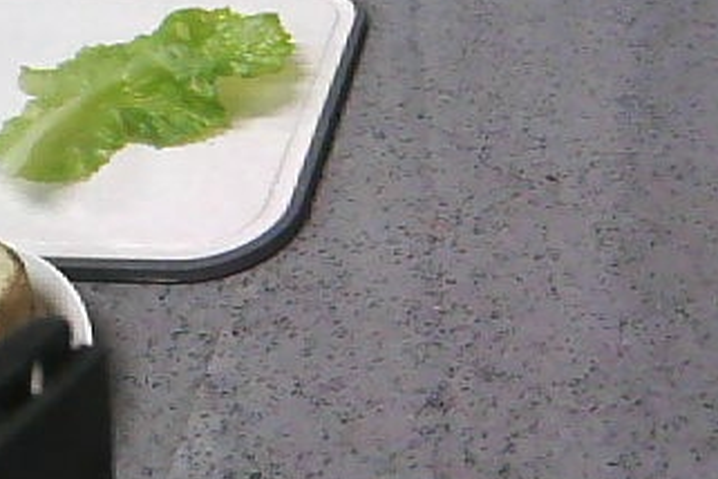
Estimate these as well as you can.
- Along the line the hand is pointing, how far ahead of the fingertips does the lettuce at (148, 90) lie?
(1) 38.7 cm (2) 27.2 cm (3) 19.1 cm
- (1) 38.7 cm
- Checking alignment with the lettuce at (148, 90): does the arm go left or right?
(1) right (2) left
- (2) left
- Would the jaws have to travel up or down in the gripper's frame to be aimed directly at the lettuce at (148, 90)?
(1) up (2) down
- (2) down
